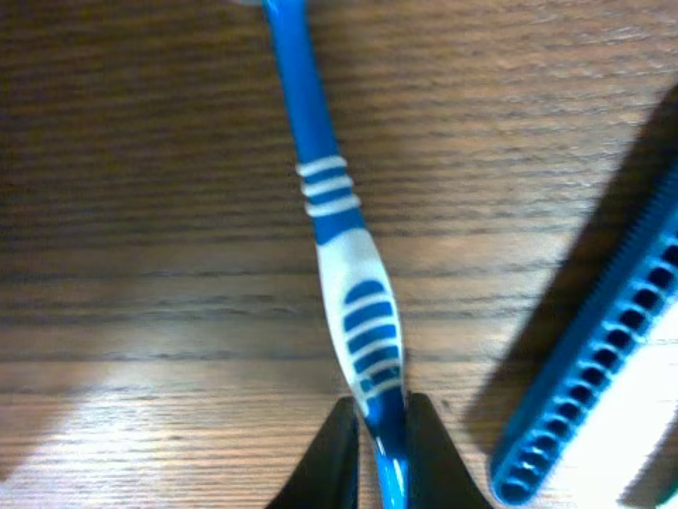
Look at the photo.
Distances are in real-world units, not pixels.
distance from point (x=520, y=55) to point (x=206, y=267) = 0.073 meters.
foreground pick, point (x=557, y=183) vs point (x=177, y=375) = Point (x=557, y=183).
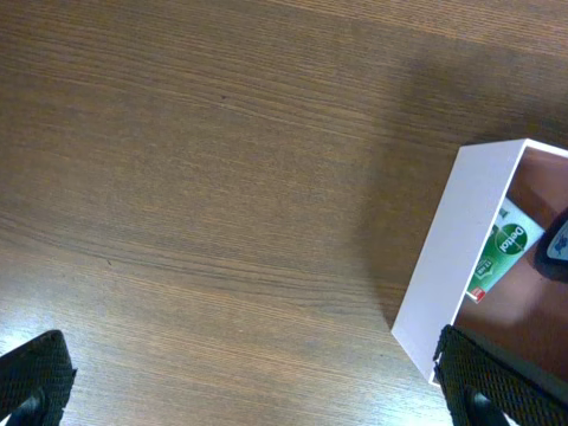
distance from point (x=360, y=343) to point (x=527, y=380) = 0.334 meters.
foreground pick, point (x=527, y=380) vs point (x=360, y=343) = Point (x=527, y=380).
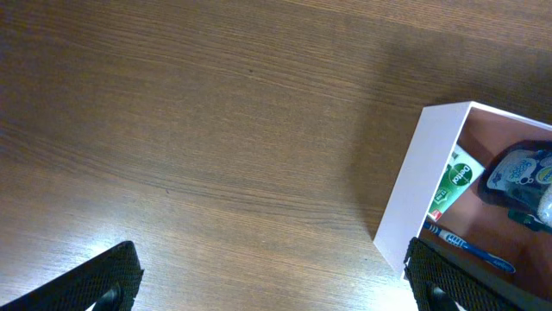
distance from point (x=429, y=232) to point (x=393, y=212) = 0.071 meters.
